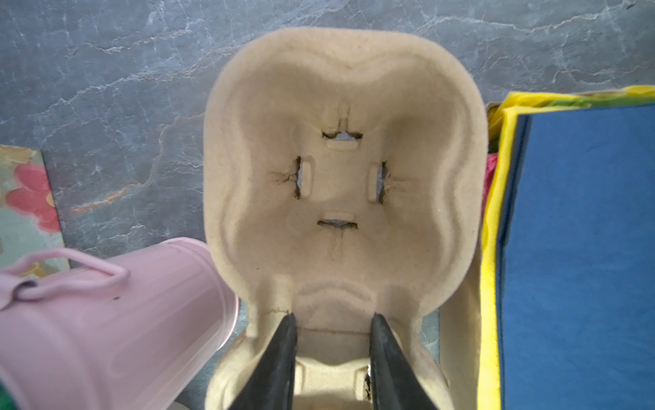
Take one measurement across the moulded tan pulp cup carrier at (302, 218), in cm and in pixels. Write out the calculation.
True size ≈ 9.8 cm
Opposite edges: (204, 218), (480, 218)
Apparent size = 480 - 204 = 276 px
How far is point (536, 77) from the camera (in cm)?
15.3
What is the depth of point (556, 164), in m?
0.097
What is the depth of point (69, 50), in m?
0.189
